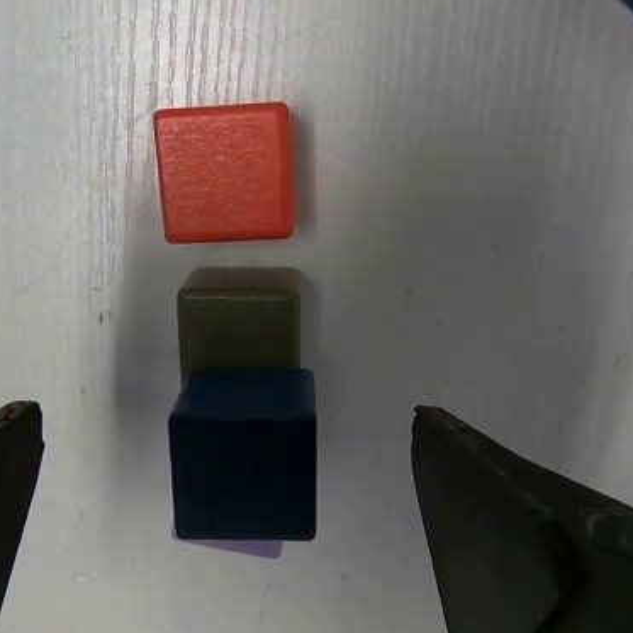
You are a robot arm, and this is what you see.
* **width across the dark blue cube at x=243, y=425 (centimeters):** 2.9
* **the green brick - width (centimeters):** 2.9
